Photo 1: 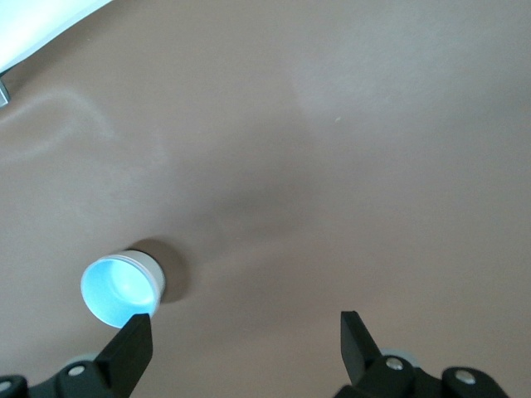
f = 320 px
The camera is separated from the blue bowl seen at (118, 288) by 532 millimetres.
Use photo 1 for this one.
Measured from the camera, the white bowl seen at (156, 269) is 517 millimetres away.
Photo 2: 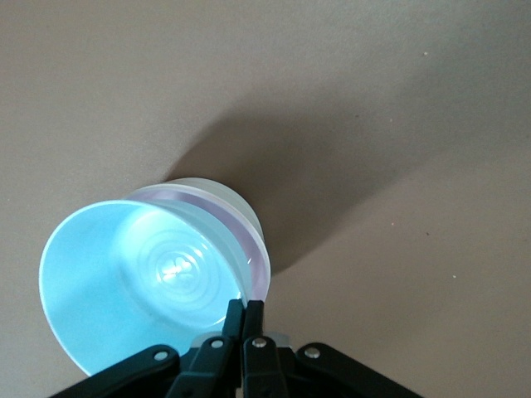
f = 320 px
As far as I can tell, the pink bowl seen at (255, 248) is 194 millimetres from the camera.
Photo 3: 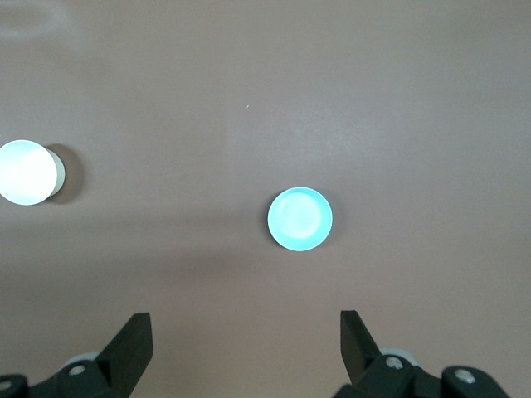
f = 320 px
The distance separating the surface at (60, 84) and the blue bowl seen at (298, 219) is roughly 534 millimetres.
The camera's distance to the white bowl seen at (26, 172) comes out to 609 millimetres.
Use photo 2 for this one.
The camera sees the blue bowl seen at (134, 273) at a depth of 217 millimetres.
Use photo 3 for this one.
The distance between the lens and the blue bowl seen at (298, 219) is 635 millimetres.
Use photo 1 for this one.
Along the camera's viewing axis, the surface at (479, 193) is 425 millimetres out.
